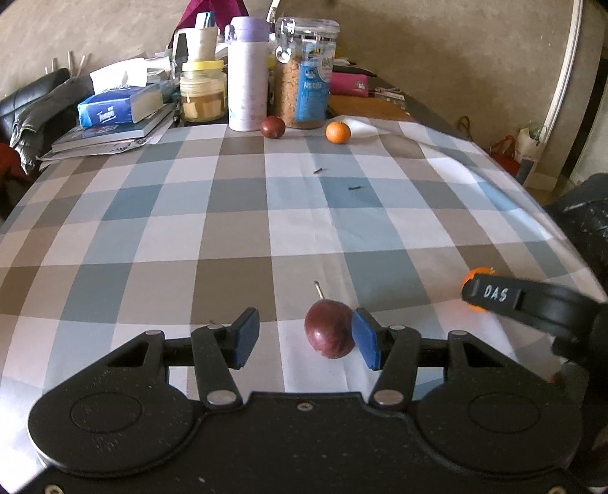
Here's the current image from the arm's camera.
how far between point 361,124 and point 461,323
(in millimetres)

366 mm

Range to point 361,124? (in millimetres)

447 mm

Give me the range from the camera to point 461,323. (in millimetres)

205 mm

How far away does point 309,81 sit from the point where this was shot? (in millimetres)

380 mm

